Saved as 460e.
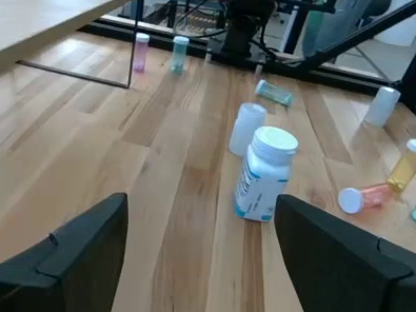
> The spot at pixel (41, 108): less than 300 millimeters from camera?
No.
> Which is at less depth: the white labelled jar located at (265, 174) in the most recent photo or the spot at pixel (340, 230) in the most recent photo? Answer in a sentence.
Of the white labelled jar located at (265, 174) in the most recent photo and the spot at pixel (340, 230) in the most recent photo, the camera is closer to the spot at pixel (340, 230) in the most recent photo.
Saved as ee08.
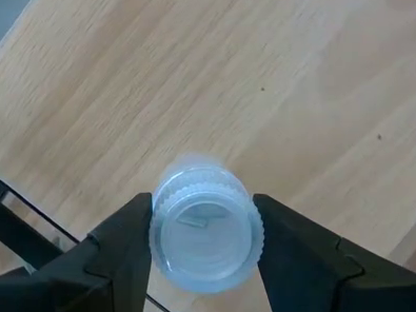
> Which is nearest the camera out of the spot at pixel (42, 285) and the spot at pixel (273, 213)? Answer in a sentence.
When the spot at pixel (42, 285) and the spot at pixel (273, 213) are compared by distance to the camera, the closer is the spot at pixel (42, 285).
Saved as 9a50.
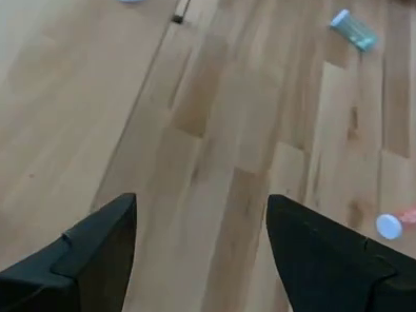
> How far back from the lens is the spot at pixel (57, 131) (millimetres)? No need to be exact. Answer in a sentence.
Seen from the camera, the spot at pixel (57, 131) lies at a depth of 194 millimeters.
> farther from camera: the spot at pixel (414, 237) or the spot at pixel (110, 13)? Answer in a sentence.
From the camera's viewpoint, the farther of the spot at pixel (414, 237) and the spot at pixel (110, 13) is the spot at pixel (414, 237).
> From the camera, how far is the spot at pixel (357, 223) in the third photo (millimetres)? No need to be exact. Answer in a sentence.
Along the camera's viewing axis, the spot at pixel (357, 223) in the third photo is 407 millimeters out.
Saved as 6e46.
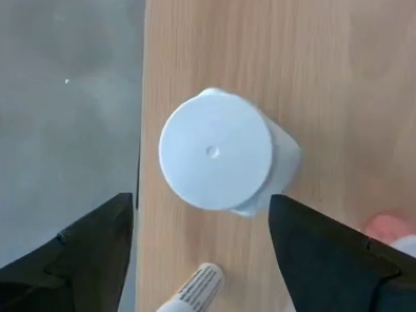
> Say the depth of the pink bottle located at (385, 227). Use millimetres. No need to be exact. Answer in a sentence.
In this image, the depth of the pink bottle located at (385, 227) is roughly 171 millimeters.
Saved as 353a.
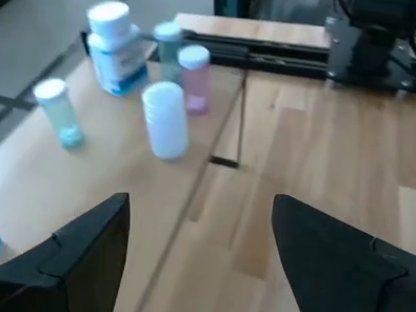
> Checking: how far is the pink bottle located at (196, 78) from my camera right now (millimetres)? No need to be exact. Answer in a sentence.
The pink bottle located at (196, 78) has a depth from the camera of 304 millimeters.
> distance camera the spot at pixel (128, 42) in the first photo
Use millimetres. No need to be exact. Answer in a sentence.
The camera sees the spot at pixel (128, 42) in the first photo at a depth of 715 millimeters.
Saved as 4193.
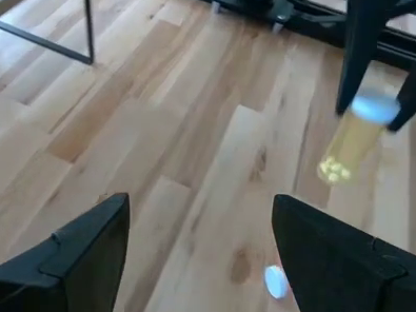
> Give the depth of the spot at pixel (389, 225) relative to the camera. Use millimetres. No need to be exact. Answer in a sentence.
Looking through the camera, the spot at pixel (389, 225) is about 382 millimeters away.
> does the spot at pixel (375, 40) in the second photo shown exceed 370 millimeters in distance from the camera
No.
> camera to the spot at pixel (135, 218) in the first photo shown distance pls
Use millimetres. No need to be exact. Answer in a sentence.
The spot at pixel (135, 218) in the first photo shown lies at roughly 307 millimeters from the camera.
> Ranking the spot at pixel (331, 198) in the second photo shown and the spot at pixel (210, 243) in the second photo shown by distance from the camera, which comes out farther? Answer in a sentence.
For the spot at pixel (331, 198) in the second photo shown versus the spot at pixel (210, 243) in the second photo shown, the deeper object is the spot at pixel (331, 198) in the second photo shown.
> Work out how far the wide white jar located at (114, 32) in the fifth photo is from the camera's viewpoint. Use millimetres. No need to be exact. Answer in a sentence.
The wide white jar located at (114, 32) in the fifth photo lies at roughly 314 millimeters from the camera.
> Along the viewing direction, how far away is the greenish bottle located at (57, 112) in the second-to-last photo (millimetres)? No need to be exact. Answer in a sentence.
Seen from the camera, the greenish bottle located at (57, 112) in the second-to-last photo lies at a depth of 279 millimeters.
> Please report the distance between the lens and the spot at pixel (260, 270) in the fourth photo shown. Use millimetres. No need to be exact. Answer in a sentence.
The spot at pixel (260, 270) in the fourth photo shown appears at a camera distance of 190 millimeters.
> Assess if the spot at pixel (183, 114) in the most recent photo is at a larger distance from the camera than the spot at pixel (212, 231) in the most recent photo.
Yes.
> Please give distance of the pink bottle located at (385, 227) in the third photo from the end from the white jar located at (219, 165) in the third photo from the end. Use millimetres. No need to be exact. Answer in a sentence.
From the pink bottle located at (385, 227) in the third photo from the end to the white jar located at (219, 165) in the third photo from the end it is 106 millimeters.
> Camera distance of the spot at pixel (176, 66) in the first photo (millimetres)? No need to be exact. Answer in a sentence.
The spot at pixel (176, 66) in the first photo sits 626 millimeters from the camera.
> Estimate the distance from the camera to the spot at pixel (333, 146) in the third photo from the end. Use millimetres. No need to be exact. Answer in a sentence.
Seen from the camera, the spot at pixel (333, 146) in the third photo from the end lies at a depth of 178 millimeters.
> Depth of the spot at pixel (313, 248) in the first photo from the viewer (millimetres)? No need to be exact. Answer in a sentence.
The depth of the spot at pixel (313, 248) in the first photo is 86 millimeters.
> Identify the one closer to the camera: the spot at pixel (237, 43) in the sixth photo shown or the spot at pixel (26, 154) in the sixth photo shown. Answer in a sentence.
In the comparison between the spot at pixel (237, 43) in the sixth photo shown and the spot at pixel (26, 154) in the sixth photo shown, the closer to the camera is the spot at pixel (26, 154) in the sixth photo shown.
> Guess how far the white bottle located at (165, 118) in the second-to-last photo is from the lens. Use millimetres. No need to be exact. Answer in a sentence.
The scene depth at the white bottle located at (165, 118) in the second-to-last photo is 266 millimeters.
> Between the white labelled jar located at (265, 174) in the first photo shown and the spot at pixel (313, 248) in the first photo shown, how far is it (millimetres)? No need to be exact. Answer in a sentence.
A string stretched from the spot at pixel (313, 248) in the first photo shown to the white labelled jar located at (265, 174) in the first photo shown would measure 223 millimeters.
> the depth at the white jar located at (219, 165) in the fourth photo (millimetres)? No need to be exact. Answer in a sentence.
The white jar located at (219, 165) in the fourth photo is at a depth of 112 millimeters.
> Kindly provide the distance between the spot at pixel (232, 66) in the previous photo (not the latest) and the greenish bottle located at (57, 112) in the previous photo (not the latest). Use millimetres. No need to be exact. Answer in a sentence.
The distance separating the spot at pixel (232, 66) in the previous photo (not the latest) and the greenish bottle located at (57, 112) in the previous photo (not the latest) is roughly 424 millimeters.
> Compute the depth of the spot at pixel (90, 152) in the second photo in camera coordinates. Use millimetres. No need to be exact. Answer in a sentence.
The distance between the camera and the spot at pixel (90, 152) in the second photo comes out to 148 millimeters.
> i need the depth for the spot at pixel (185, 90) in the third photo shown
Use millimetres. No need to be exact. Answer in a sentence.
The depth of the spot at pixel (185, 90) in the third photo shown is 403 millimeters.
